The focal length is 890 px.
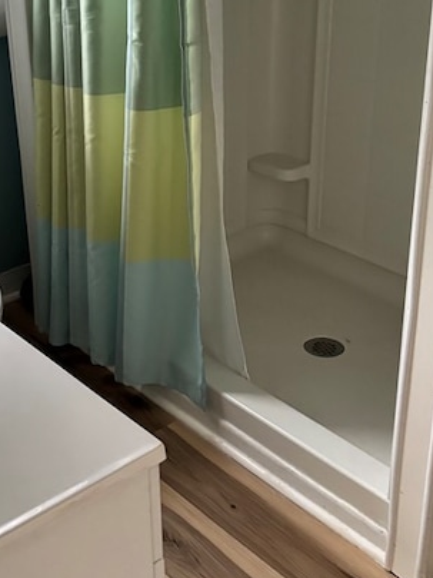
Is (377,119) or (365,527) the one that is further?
(377,119)

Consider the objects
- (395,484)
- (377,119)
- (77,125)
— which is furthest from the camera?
(377,119)

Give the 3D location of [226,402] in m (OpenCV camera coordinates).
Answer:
(0.02, 0.25, 2.03)

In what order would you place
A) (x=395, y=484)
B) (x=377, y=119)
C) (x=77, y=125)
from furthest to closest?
(x=377, y=119)
(x=77, y=125)
(x=395, y=484)

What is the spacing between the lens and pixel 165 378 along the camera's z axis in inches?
83.5

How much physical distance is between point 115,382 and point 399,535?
0.85 meters

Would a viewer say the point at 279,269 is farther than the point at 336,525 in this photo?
Yes

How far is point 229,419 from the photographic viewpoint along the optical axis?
2049 mm

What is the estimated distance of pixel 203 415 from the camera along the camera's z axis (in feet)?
6.95

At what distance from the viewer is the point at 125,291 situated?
2008 millimetres

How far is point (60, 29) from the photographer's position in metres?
1.92

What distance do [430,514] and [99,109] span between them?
1.04m

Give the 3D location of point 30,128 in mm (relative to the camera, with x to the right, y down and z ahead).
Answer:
(-470, -407, 2205)

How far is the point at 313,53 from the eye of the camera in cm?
251

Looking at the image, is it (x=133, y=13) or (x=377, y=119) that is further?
(x=377, y=119)

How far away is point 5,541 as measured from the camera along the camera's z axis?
0.77 metres

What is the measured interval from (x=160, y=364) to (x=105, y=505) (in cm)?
125

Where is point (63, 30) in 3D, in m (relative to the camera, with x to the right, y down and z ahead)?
(-0.34, -0.57, 1.91)

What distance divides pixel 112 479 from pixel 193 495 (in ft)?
3.80

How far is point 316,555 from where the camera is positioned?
5.96 feet

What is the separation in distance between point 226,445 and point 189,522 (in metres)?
0.23

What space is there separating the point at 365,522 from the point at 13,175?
1356 millimetres

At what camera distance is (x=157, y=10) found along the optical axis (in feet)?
5.71
